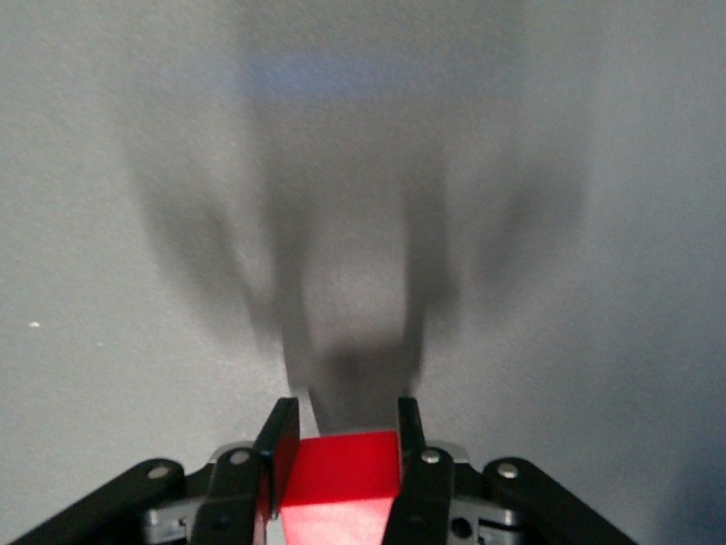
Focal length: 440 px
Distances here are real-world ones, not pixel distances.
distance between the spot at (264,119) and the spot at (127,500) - 10.5 centimeters
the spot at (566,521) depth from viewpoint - 9.1 centimeters
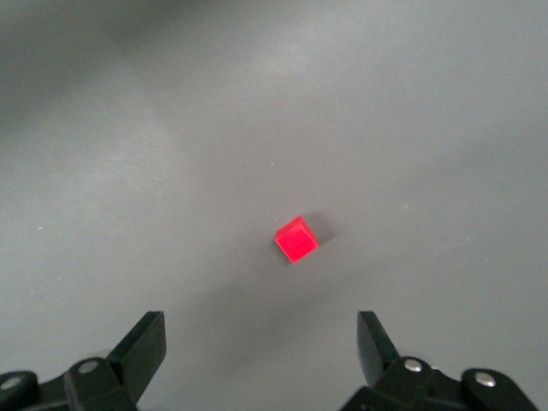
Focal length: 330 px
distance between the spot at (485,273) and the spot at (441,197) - 11.4 centimeters
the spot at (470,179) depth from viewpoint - 38.6 centimeters
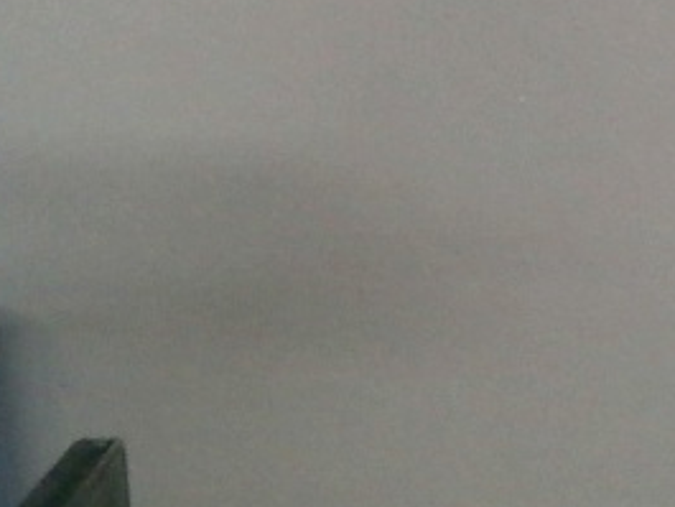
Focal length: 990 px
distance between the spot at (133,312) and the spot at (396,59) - 22.4 centimeters
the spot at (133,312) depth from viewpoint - 62.7 centimeters
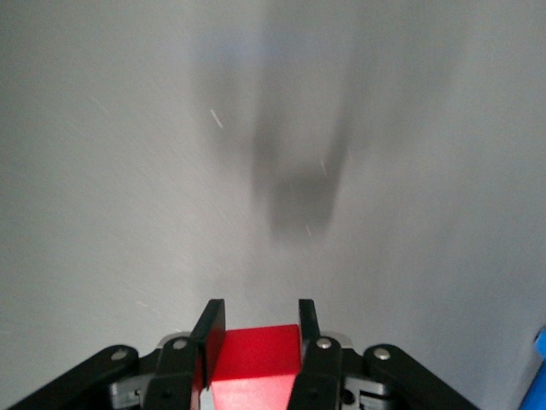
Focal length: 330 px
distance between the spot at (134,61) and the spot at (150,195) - 7.6 centimeters
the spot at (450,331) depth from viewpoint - 26.3 centimeters
